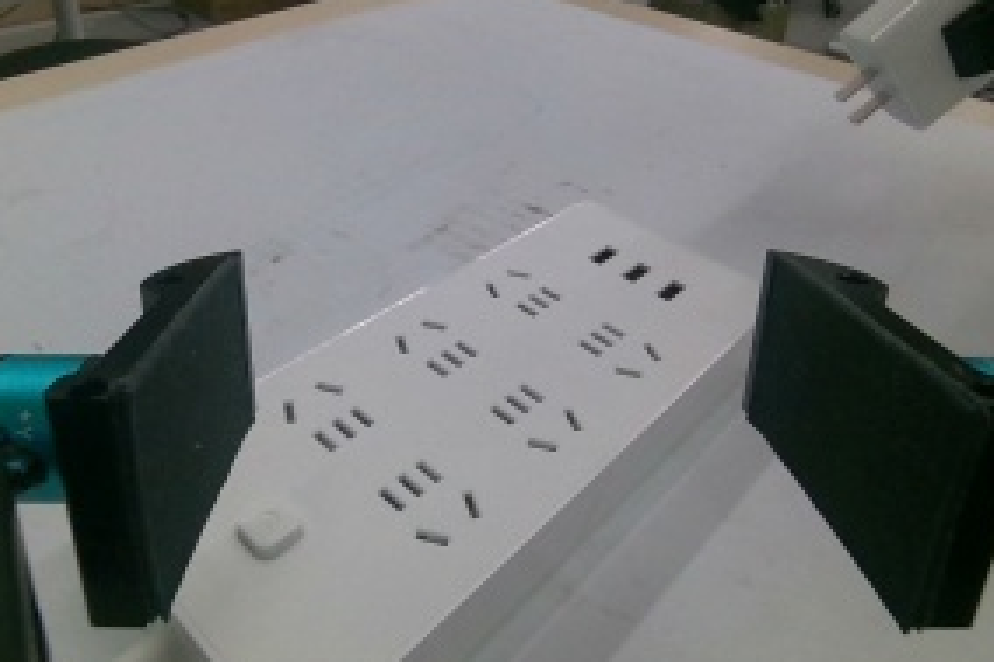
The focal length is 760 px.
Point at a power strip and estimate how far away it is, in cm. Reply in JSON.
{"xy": [456, 436], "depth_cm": 20.4}
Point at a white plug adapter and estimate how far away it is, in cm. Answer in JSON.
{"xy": [894, 36], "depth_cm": 26.9}
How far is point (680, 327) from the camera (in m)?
0.249
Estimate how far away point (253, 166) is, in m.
0.377
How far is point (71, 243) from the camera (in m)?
0.316
